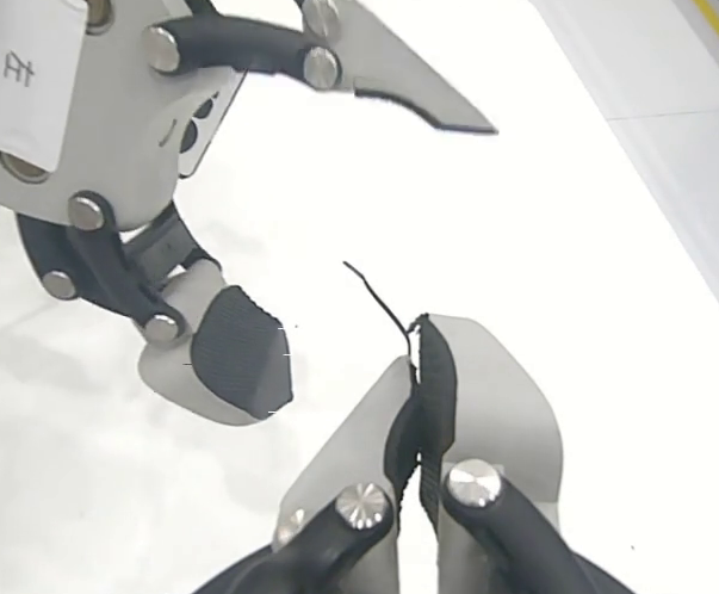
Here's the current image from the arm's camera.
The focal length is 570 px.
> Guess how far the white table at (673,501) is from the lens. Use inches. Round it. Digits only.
14
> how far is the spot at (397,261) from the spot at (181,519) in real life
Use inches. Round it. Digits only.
9
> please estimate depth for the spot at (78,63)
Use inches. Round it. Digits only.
5
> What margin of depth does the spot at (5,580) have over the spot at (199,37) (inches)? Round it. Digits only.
5
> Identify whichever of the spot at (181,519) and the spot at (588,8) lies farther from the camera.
spot at (588,8)
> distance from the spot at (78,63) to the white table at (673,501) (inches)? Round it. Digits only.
16
